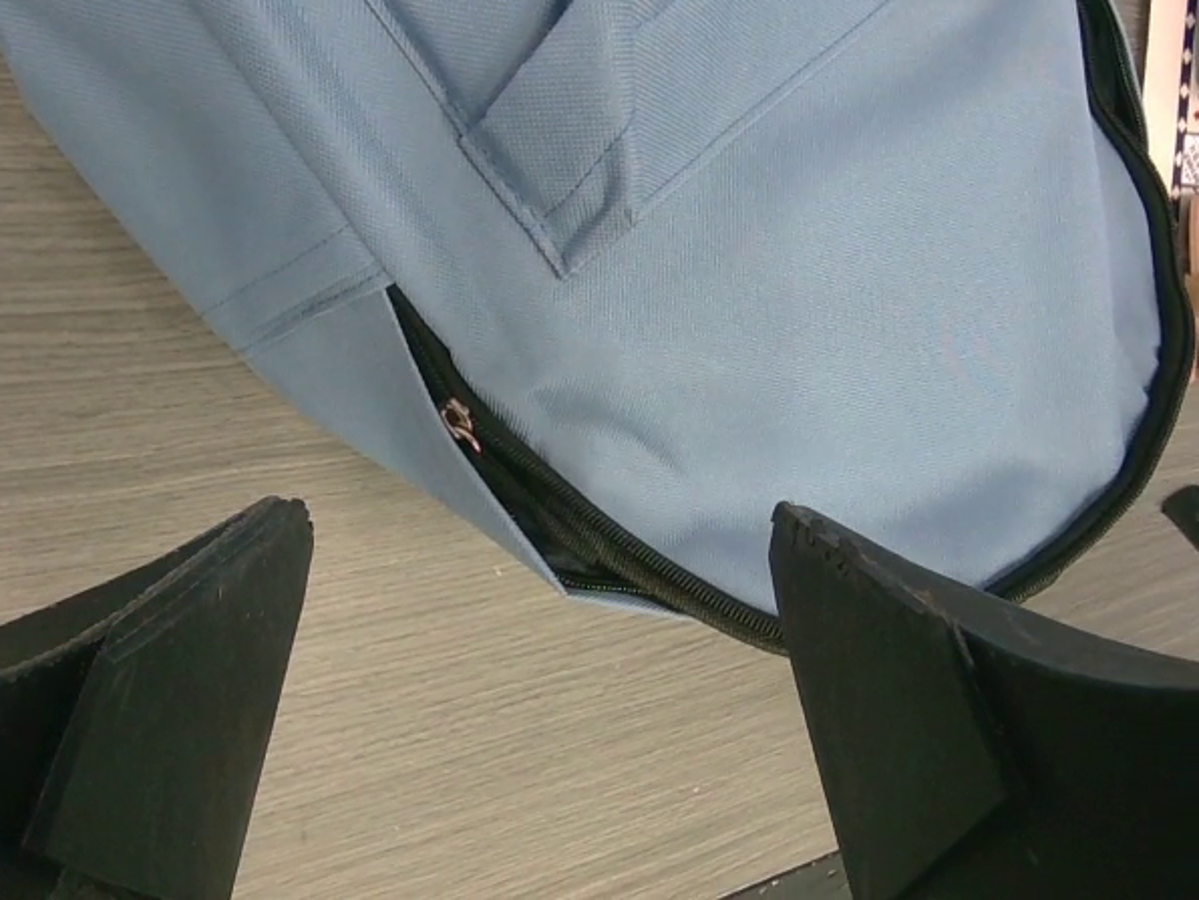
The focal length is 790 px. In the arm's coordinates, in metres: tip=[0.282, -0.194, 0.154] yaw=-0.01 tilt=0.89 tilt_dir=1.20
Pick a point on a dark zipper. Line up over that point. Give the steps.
Dark zipper: at (616, 562)
Where the gripper would land: (447, 477)
Gap right in the picture ≈ 0.044 m
Gap up in the picture ≈ -0.025 m
Picture right, in the arm's axes = (cos(yaw), sin(yaw)) = (cos(-0.01), sin(-0.01)) = (1.000, -0.010)
Picture up, in the arm's axes = (-sin(yaw), cos(yaw)) = (0.010, 1.000)
Move = gap right · picture right + gap up · picture up = 0.044 · (1.000, -0.010) + (-0.025) · (0.010, 1.000) = (0.044, -0.025) m
New position = tip + move = (0.282, -0.194) + (0.044, -0.025) = (0.326, -0.219) m
Distance to move = √(0.044² + (-0.025)²) = 0.051 m
Already lined up (within 0.02 m)? 0.051 ≥ 0.02, so no
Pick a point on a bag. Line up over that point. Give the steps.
Bag: at (646, 240)
Where the gripper would land: (447, 477)
Gap right in the picture ≈ 0.046 m
Gap up in the picture ≈ 0.060 m
Picture right, in the arm's axes = (cos(yaw), sin(yaw)) = (cos(-0.01), sin(-0.01)) = (1.000, -0.010)
Picture up, in the arm's axes = (-sin(yaw), cos(yaw)) = (0.010, 1.000)
Move = gap right · picture right + gap up · picture up = 0.046 · (1.000, -0.010) + 0.060 · (0.010, 1.000) = (0.047, 0.060) m
New position = tip + move = (0.282, -0.194) + (0.047, 0.060) = (0.329, -0.134) m
Distance to move = √(0.047² + 0.060²) = 0.076 m
Already lined up (within 0.02 m)? 0.076 ≥ 0.02, so no
